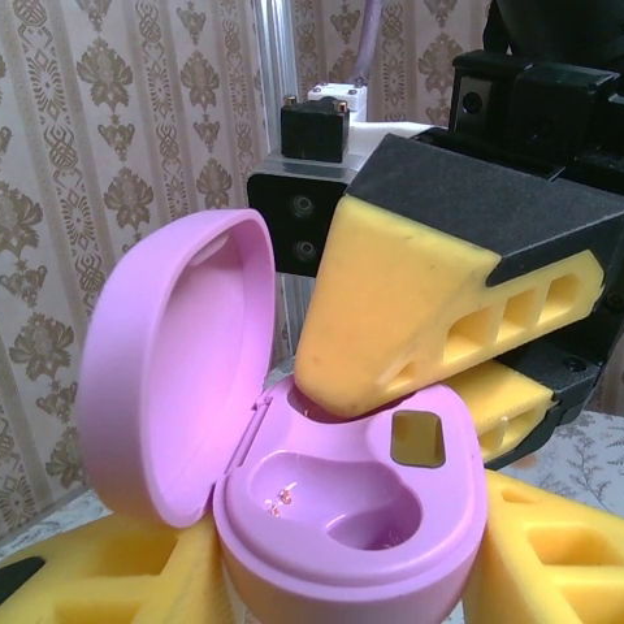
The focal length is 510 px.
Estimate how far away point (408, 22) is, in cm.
66.1
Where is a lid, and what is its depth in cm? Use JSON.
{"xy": [176, 354], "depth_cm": 8.1}
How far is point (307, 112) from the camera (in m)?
0.168
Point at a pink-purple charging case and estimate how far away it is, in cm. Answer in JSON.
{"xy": [280, 467], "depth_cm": 7.8}
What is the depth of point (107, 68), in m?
0.558
